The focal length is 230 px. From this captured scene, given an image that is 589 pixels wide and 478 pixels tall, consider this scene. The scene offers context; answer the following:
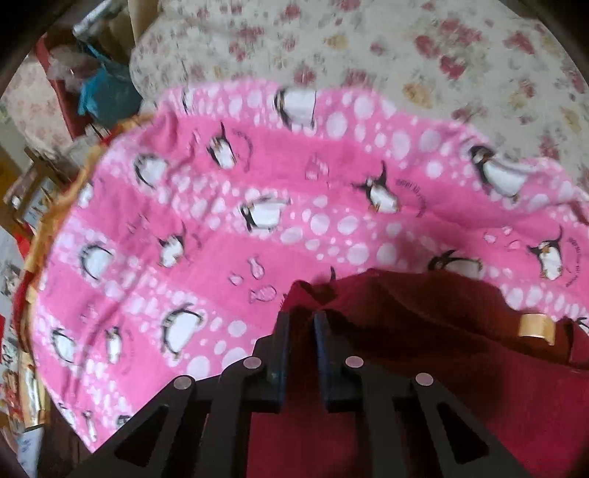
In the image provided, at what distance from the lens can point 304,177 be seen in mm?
223

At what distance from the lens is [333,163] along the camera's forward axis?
198mm

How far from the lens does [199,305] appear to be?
0.588ft

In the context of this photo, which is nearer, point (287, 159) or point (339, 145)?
point (339, 145)

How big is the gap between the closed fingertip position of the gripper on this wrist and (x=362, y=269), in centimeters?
7.2

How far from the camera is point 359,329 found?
0.113m

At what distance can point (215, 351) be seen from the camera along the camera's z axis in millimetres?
153

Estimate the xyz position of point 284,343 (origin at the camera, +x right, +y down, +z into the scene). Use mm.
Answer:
(-5, 32, 84)

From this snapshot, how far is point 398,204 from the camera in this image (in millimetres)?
188

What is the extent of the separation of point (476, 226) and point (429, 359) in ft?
0.419

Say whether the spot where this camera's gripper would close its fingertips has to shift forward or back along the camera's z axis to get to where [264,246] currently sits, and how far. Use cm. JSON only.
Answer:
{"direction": "forward", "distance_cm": 7.2}

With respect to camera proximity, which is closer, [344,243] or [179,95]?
[344,243]

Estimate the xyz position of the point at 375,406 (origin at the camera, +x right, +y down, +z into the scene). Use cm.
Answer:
(2.2, 4.1, 5.1)

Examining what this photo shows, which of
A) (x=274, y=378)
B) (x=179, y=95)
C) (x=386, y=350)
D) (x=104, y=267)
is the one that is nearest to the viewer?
(x=274, y=378)

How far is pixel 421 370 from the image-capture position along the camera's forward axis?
10.1 centimetres

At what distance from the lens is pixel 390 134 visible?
0.486 feet

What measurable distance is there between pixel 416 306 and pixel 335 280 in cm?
6.0

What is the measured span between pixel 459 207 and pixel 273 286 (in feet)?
0.555

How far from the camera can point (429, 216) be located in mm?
175

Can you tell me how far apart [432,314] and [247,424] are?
116mm

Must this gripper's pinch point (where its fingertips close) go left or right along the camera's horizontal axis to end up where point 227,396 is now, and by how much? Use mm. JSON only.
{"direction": "left", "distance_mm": 22}

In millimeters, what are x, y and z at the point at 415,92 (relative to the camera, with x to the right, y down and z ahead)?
(103, -146, 136)

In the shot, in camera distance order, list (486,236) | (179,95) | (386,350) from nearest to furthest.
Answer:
(386,350)
(486,236)
(179,95)

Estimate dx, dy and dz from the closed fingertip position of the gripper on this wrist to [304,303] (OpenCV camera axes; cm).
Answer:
(0.3, -1.1, 0.1)

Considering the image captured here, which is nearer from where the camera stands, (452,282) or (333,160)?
(452,282)

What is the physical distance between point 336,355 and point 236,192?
21.7 centimetres

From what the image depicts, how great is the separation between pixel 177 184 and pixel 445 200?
0.293 meters
